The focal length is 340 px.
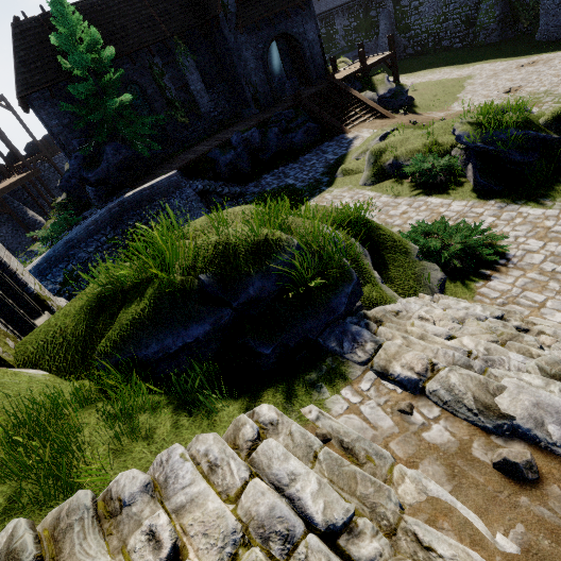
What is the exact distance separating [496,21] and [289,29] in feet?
79.6

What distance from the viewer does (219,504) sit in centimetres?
258

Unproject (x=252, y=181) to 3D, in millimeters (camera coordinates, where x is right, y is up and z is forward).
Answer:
(-1582, 5632, 19380)

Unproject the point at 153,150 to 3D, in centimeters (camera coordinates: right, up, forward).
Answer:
(-775, 795, 2100)

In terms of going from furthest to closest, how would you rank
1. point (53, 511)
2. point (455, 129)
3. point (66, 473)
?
point (455, 129)
point (66, 473)
point (53, 511)

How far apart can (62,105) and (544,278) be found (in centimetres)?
2282

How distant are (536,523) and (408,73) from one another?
138 ft

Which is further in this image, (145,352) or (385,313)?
(385,313)

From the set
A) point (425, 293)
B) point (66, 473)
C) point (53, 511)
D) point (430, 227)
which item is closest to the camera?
point (53, 511)

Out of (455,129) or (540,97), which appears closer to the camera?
(455,129)

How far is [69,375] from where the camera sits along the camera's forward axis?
492cm

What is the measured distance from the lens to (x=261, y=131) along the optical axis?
20.5 metres

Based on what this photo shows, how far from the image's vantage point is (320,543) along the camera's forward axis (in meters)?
2.32

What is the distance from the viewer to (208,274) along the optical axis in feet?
15.3

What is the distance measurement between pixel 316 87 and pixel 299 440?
83.3 ft

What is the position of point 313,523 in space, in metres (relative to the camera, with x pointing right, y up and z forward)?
(0.25, -1.80, 2.51)

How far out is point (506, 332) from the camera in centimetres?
489

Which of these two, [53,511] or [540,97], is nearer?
[53,511]

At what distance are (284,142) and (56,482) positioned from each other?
2005 centimetres

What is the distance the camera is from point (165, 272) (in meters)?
4.64

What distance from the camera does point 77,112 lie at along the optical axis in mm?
18938

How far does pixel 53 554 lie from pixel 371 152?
48.3 ft

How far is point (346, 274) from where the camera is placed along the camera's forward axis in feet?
16.5
